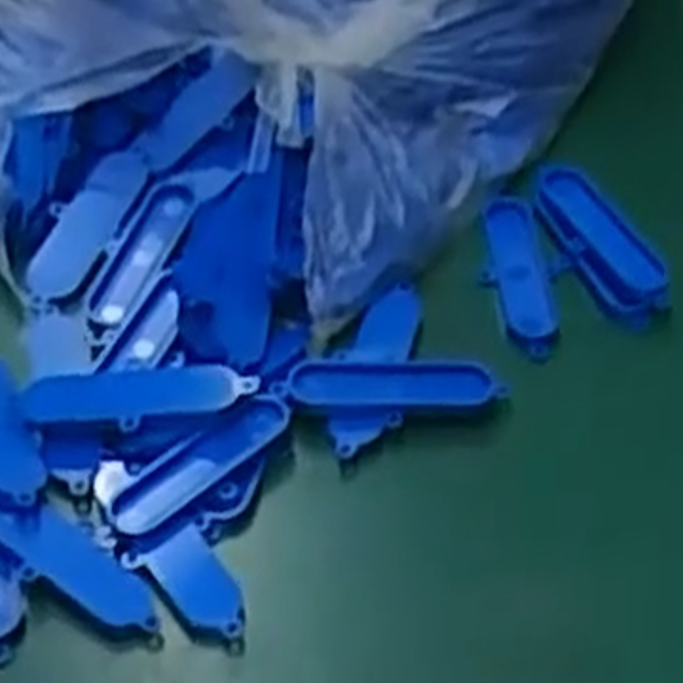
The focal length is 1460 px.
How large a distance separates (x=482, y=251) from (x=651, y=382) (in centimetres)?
6.3

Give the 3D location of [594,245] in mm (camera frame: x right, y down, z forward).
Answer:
(71, -27, 409)

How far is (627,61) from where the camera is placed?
0.443 meters

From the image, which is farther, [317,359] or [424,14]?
[424,14]

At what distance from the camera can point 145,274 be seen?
1.311 feet

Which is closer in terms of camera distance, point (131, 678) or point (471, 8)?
point (131, 678)

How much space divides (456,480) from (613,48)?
152 millimetres

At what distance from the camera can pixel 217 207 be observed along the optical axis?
415 millimetres

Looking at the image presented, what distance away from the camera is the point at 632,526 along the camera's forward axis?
374 mm

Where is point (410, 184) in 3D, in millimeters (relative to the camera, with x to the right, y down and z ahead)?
(19, -43, 409)

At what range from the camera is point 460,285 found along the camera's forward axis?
408 millimetres

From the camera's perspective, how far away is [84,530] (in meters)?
0.352

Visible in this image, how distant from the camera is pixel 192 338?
0.390 meters

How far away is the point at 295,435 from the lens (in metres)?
0.373

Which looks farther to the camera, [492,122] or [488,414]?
[492,122]

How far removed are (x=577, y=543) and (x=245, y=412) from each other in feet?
0.299

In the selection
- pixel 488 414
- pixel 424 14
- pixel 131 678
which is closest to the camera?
pixel 131 678

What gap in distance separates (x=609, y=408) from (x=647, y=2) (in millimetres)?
132

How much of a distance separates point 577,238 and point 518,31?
67 millimetres

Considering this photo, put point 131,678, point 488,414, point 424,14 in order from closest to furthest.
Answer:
point 131,678 < point 488,414 < point 424,14

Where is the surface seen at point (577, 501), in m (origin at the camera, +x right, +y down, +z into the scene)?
(0.061, 0.041, 0.375)

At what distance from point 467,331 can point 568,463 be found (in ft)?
0.157

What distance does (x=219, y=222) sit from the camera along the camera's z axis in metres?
0.409
